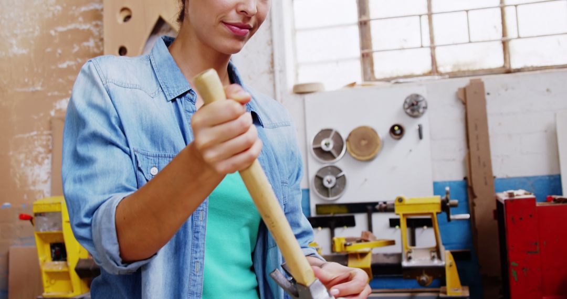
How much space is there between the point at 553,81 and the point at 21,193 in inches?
149

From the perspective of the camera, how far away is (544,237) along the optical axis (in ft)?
7.95

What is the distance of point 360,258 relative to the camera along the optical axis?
271 cm

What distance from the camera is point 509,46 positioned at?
3309 mm

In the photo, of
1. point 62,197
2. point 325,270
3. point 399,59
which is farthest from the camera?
point 399,59

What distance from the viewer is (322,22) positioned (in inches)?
142

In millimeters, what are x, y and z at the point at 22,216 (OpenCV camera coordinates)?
(-1605, 415, 2924)

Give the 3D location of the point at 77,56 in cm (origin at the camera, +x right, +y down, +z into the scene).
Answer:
(-156, -70, 359)

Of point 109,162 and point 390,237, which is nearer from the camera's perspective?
point 109,162

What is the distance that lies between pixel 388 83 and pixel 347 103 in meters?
0.32

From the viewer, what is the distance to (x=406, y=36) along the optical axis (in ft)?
11.4

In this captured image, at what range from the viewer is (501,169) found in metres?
3.02

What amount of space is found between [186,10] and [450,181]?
98.2 inches

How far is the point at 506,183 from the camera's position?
3014 mm

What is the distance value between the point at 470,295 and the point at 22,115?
11.4ft

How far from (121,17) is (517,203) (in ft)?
9.27

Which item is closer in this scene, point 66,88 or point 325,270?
point 325,270

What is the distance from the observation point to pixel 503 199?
2498mm

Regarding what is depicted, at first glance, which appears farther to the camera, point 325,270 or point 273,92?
point 273,92

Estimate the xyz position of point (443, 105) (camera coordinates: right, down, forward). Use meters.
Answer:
(1.05, -0.29, 3.12)

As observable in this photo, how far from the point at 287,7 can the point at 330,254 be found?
1.82m

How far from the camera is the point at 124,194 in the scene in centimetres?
69

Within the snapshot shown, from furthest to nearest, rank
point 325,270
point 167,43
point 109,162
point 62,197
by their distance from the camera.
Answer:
1. point 62,197
2. point 167,43
3. point 325,270
4. point 109,162
